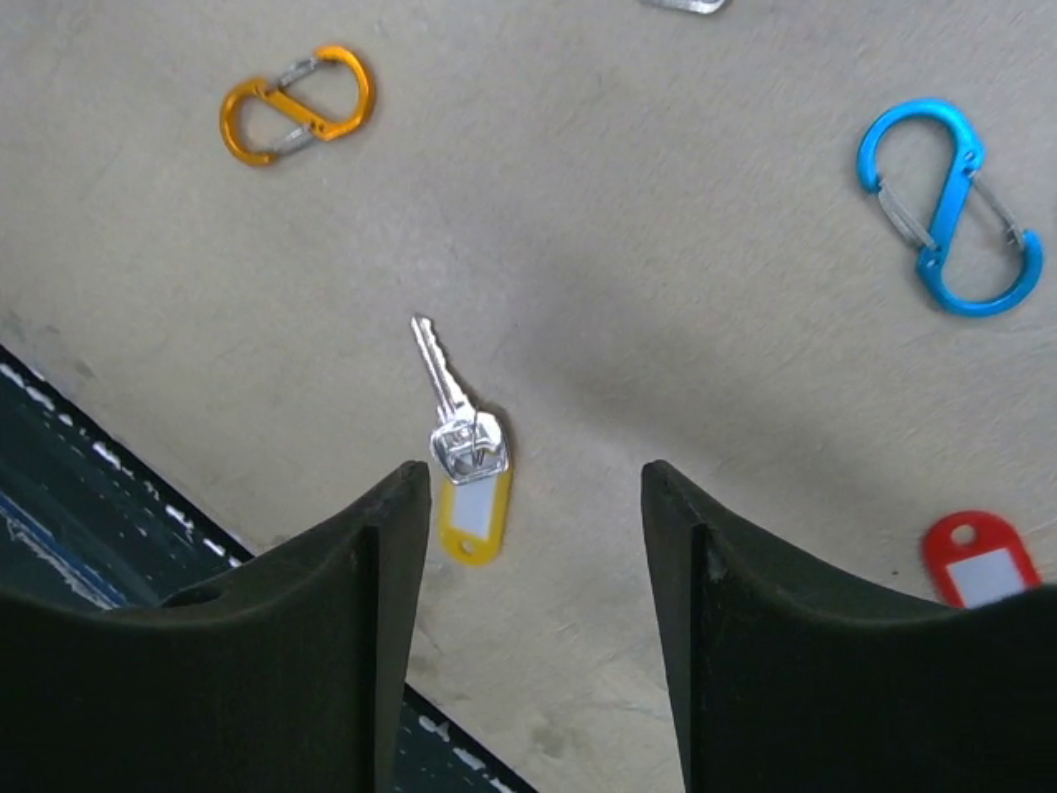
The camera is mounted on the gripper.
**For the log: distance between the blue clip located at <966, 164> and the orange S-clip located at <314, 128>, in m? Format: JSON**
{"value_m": 0.165}

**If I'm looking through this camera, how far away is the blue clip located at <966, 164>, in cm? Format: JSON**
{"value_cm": 13.8}

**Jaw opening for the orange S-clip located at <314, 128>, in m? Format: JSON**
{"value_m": 0.020}

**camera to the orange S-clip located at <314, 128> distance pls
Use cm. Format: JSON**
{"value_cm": 18.4}

